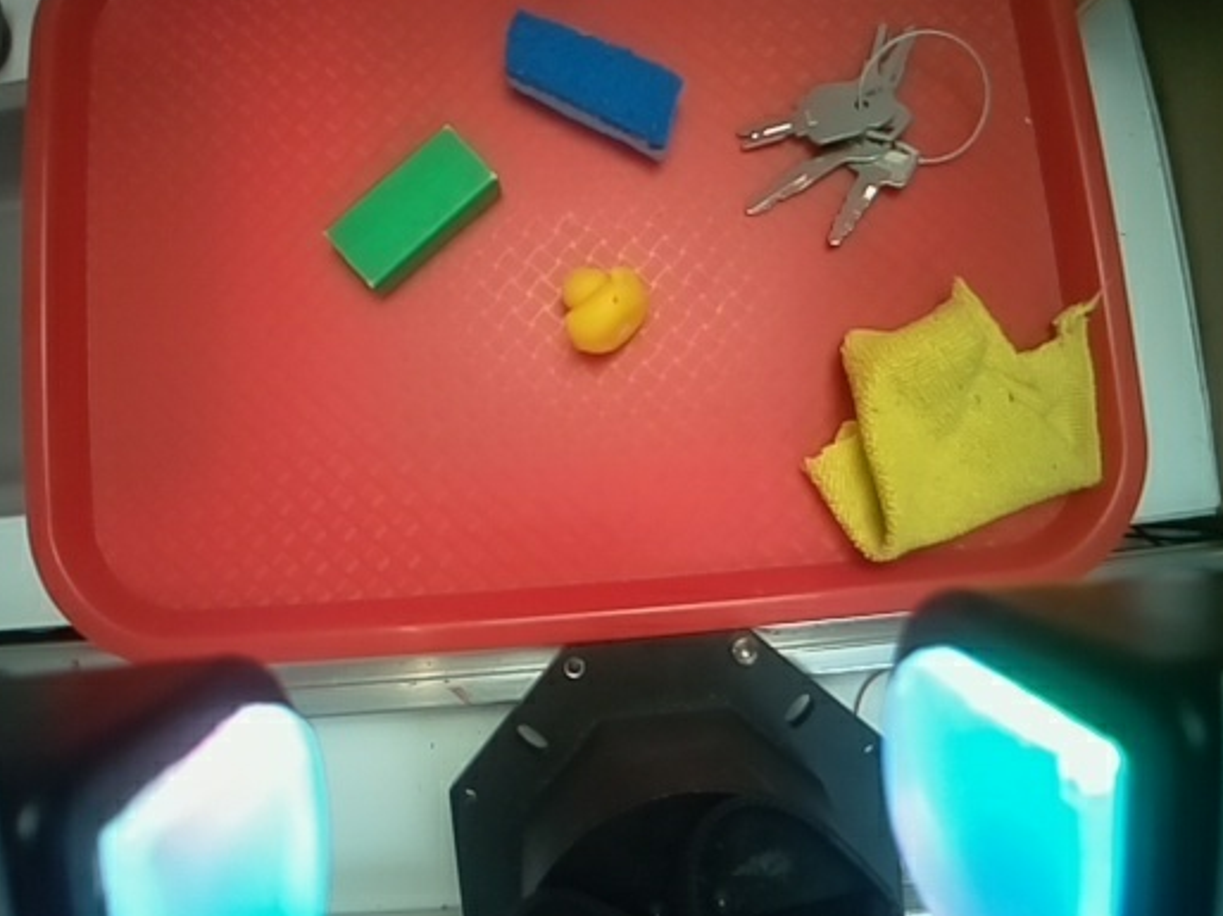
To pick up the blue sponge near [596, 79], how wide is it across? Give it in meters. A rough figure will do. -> Just about 0.03 meters.
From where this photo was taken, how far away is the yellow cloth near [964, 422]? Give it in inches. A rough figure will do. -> It's about 11 inches away.
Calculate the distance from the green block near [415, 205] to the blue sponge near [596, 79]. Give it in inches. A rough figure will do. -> Around 3 inches, point to point.
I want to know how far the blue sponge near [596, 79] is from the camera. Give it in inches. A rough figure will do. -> Depth: 11 inches.
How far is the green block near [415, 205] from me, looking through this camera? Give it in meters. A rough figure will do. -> Looks like 0.28 meters.
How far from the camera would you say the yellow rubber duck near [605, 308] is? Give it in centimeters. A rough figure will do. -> Maybe 26 centimeters.
